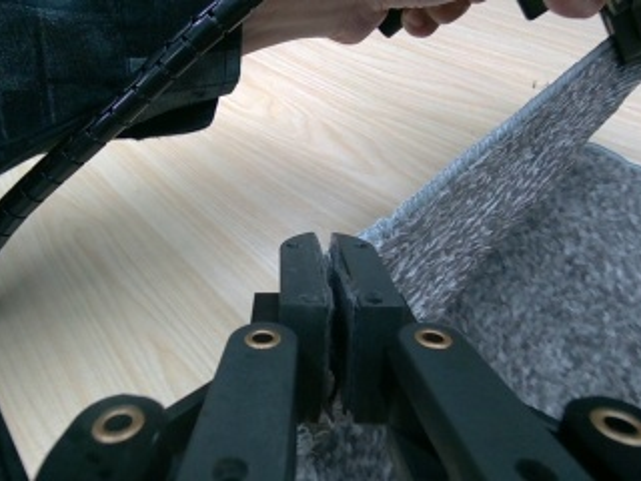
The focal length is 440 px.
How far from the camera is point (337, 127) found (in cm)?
32.7

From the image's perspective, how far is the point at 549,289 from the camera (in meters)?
0.221

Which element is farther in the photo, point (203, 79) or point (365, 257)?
point (203, 79)

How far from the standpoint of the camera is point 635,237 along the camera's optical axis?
0.244 m

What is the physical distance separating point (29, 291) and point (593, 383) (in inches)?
10.76

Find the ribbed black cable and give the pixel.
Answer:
(65, 151)

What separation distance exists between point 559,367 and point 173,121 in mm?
204

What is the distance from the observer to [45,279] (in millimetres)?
228

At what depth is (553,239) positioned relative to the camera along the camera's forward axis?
0.800ft

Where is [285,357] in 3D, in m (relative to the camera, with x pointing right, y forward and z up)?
(-0.005, 0.066, -0.018)

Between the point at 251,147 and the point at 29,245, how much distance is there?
156 mm

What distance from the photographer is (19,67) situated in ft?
0.468

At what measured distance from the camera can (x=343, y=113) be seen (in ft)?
1.119

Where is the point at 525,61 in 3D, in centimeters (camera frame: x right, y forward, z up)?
(18.0, 39.8, 15.9)

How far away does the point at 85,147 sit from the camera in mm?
161

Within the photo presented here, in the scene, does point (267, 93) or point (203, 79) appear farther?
point (267, 93)

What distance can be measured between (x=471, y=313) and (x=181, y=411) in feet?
0.570
